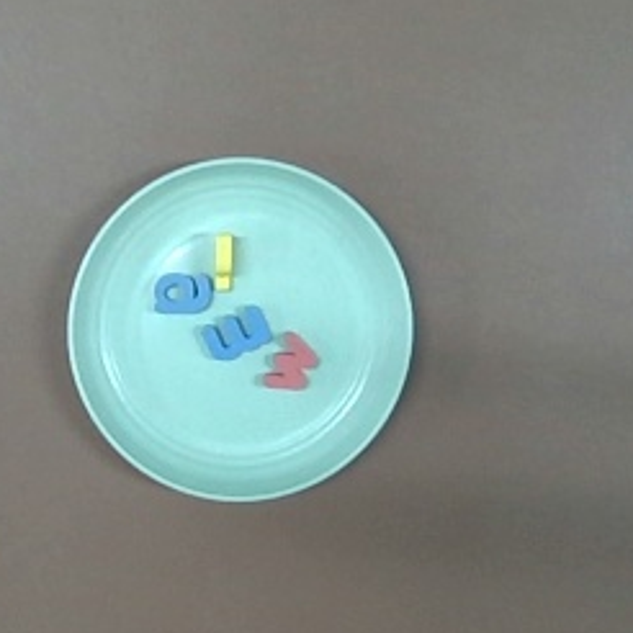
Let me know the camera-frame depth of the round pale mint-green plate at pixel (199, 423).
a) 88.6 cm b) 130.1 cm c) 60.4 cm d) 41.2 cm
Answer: c
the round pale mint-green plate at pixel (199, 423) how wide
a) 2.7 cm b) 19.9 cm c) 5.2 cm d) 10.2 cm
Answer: b
